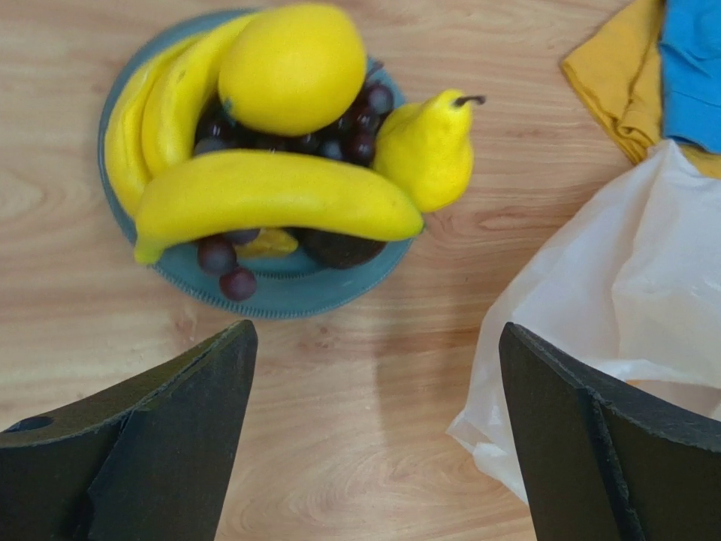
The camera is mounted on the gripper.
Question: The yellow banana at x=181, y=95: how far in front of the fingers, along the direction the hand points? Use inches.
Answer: 6.2 in more.

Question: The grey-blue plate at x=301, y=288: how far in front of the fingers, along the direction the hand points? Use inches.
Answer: 4.8 in more.

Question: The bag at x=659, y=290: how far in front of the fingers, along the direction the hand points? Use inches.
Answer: 4.7 in more.

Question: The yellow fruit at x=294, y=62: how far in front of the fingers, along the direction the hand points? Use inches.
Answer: 6.2 in more.

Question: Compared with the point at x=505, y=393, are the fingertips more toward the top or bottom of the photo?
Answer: The fingertips are nearer the top of the photo than the point at x=505, y=393.

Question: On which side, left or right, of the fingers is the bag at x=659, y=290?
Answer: I'm going with right.

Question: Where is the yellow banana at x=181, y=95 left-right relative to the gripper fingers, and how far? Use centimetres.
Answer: From here, 10.7 cm left.

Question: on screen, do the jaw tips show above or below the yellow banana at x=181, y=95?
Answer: The jaw tips appear below the yellow banana at x=181, y=95 in the picture.

